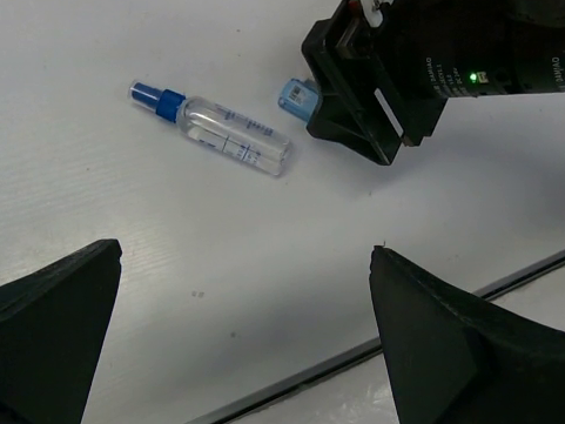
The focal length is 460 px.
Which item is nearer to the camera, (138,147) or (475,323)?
(475,323)

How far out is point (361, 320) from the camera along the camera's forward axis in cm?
37.2

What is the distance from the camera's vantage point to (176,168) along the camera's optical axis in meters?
0.356

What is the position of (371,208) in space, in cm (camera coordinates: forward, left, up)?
(38.9, -7.4, 0.3)

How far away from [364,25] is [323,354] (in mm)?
241

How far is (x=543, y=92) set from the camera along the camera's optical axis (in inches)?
8.52

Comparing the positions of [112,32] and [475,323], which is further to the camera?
[112,32]

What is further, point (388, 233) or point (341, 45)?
point (388, 233)

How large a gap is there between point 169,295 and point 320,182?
5.87 inches

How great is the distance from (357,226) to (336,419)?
150 millimetres

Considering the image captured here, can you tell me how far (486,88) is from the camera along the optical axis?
0.228m

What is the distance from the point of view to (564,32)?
18.9cm

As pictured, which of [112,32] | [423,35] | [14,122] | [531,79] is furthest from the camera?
[112,32]

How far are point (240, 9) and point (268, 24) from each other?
1.06 inches

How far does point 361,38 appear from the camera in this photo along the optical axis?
22.8 centimetres

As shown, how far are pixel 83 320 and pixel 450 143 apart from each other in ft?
1.216

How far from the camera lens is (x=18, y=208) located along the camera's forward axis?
0.324m

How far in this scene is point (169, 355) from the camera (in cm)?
33.3

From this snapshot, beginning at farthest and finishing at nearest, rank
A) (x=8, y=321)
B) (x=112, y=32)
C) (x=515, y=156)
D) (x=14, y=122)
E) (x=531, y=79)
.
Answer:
(x=515, y=156) → (x=112, y=32) → (x=14, y=122) → (x=531, y=79) → (x=8, y=321)

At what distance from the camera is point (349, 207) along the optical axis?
15.14 inches

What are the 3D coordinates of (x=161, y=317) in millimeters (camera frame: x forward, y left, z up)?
(336, 89, -77)

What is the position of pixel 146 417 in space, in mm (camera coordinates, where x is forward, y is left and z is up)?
(322, 96, -145)

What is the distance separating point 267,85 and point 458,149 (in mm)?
181
